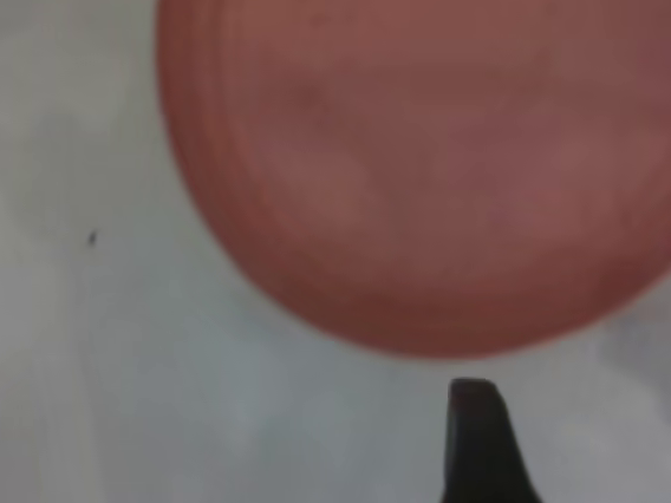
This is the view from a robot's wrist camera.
<question>What is the distance between the camera and the spot at pixel 578,318 in millimeters?</question>
<answer>223</answer>
<question>distance camera the spot at pixel 23,317
(in millimeters)</question>
<answer>350</answer>
<question>From the camera's point of view, is the spot at pixel 625,374 or the spot at pixel 142,399 farther away?</question>
<answer>spot at pixel 142,399</answer>
<question>distance camera the pink plate near 453,141
(in millimeters)</question>
<answer>238</answer>
<question>How far away from the viewer does the spot at pixel 669,286 sit in millimeters?</question>
<answer>214</answer>
<question>What's the spatial distance between the spot at pixel 669,286 and the pink plate near 453,141 in millimeters?</question>
<answer>79</answer>
<question>Tell me which of the spot at pixel 193,426 and the spot at pixel 444,121 is more distant from the lens.</question>
<answer>spot at pixel 193,426</answer>
